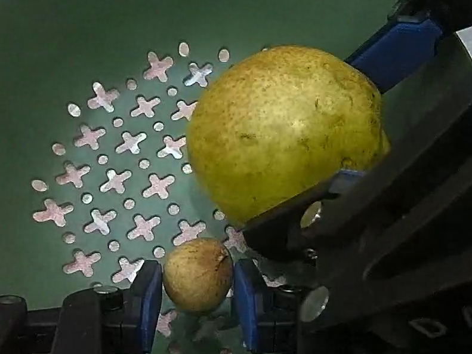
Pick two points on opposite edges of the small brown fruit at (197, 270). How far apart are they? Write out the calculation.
True size ≈ 2.5 cm
Opposite edges: (197, 238), (197, 313)
Size in pixels = 313 - 238 = 75 px
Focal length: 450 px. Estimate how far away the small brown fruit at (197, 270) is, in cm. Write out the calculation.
Distance = focal length × true size / size in pixels = 450 × 2.5 / 75 = 15.0 cm
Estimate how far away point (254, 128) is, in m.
0.12
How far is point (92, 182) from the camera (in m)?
0.20
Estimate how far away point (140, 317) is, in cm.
10.2
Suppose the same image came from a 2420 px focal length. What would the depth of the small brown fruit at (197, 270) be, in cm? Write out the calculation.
Distance = focal length × true size / size in pixels = 2420 × 2.5 / 75 = 80.7 cm
